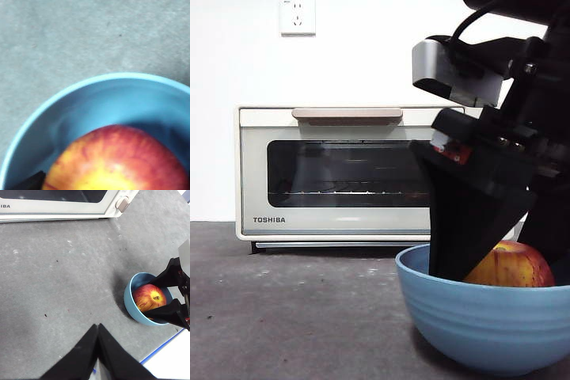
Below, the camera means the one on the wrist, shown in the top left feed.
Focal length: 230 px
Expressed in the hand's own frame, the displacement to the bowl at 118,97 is 0.000 meters left, 0.038 meters up and 0.023 meters forward.
